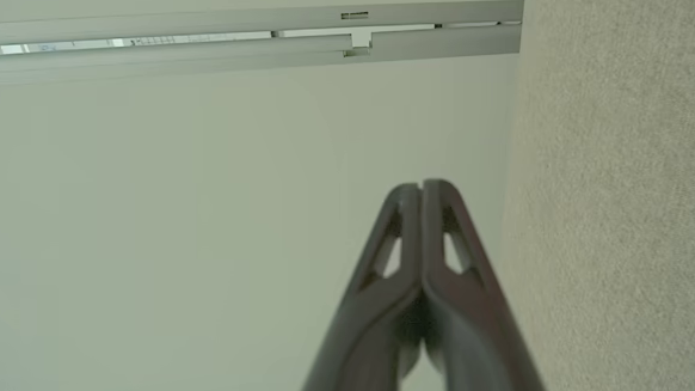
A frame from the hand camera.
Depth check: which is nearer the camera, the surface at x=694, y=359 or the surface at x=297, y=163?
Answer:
the surface at x=694, y=359
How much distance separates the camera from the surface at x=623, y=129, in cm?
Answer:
26.2 cm
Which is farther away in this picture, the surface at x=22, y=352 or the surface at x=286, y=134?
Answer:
the surface at x=22, y=352
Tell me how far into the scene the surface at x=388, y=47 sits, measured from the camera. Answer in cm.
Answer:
71.2 cm
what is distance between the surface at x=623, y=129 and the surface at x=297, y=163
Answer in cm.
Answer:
56.9 cm
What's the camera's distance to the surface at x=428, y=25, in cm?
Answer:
70.4 cm
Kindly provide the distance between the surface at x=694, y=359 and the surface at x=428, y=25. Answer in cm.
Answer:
55.5 cm
